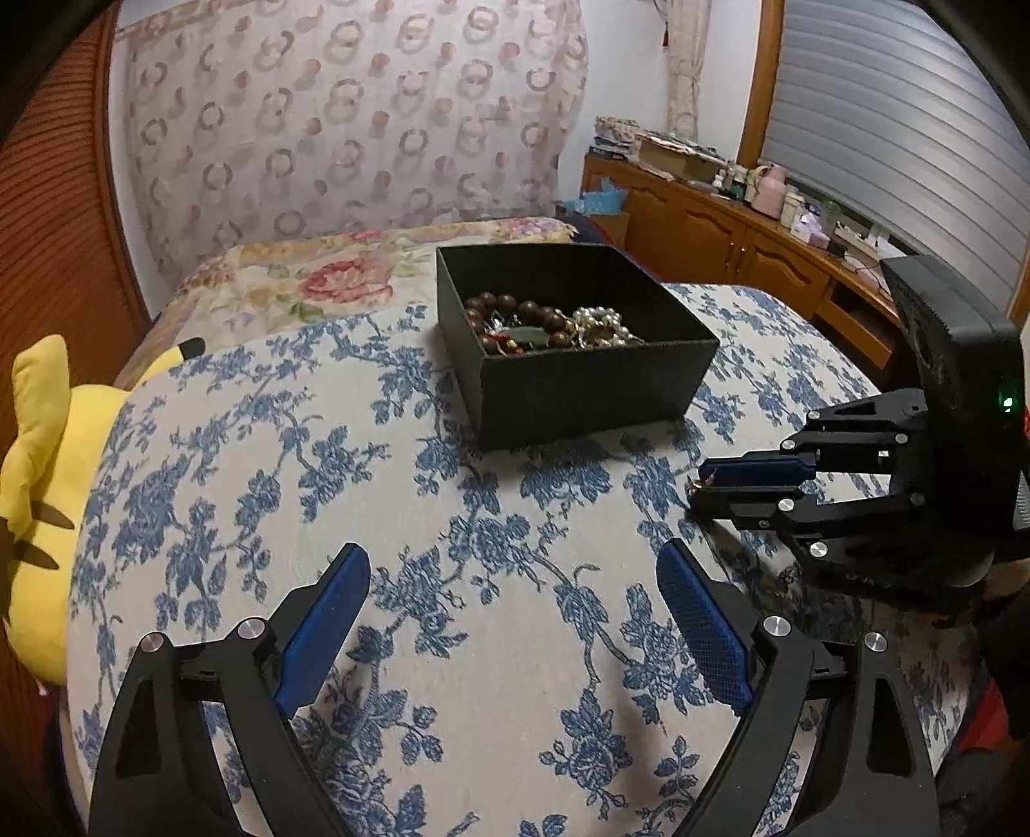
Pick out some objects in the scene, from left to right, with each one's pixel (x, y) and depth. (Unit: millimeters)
- floral bed: [262, 289]; 850 mm
- black box: [547, 396]; 175 mm
- blue plastic bag: [609, 200]; 1637 mm
- cardboard box: [684, 164]; 1292 mm
- wooden cabinet: [765, 263]; 1125 mm
- pink thermos: [768, 199]; 1166 mm

